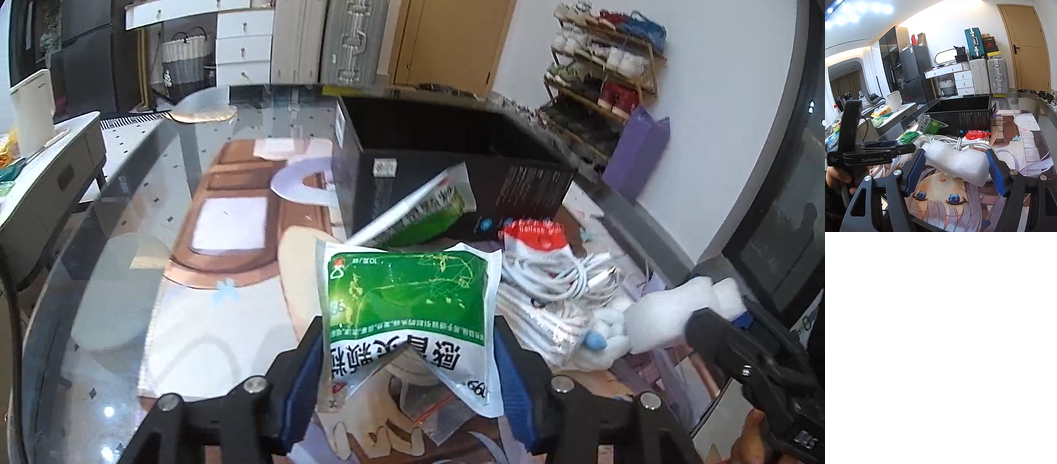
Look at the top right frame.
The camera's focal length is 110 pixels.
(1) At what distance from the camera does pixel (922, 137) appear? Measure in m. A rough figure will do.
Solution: 0.22 m
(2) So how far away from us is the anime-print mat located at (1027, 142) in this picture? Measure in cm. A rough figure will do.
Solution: 18 cm
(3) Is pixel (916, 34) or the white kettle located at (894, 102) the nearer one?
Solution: The white kettle located at (894, 102)
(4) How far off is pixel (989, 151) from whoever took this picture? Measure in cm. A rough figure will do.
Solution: 10 cm
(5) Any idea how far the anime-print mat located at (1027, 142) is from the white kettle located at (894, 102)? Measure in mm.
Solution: 1270 mm
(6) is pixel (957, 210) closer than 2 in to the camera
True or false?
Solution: False
